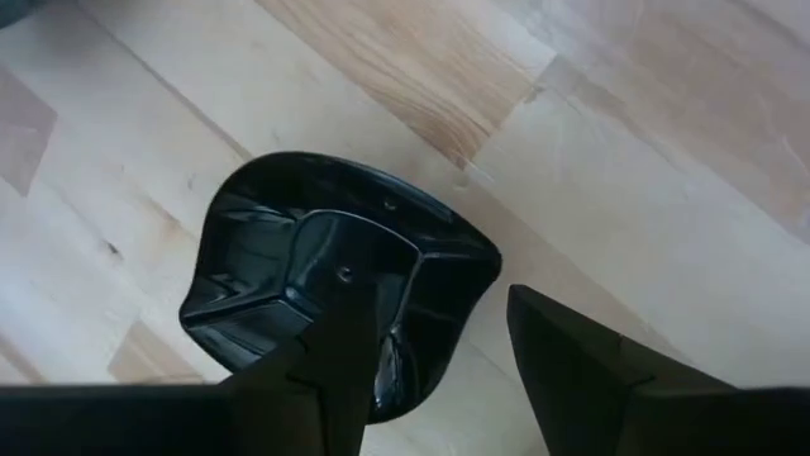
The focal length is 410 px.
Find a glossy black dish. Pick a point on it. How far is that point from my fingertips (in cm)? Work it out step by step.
Where the fingertips would meet: at (444, 299), depth ≈ 10.9 cm
Glossy black dish: at (319, 227), depth ≈ 11.9 cm
Forward = object depth - fingertip depth = 11.9 - 10.9 = 1.0 cm
Right of the fingertips ≈ -3.5 cm
Down from the fingertips ≈ -1.9 cm
Straight-line distance = √(forward² + right² + down²) = √(1.0² + (-3.5)² + (-1.9)²) = 4.1 cm
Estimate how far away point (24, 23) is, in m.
0.166
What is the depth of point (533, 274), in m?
0.131
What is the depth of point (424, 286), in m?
0.114
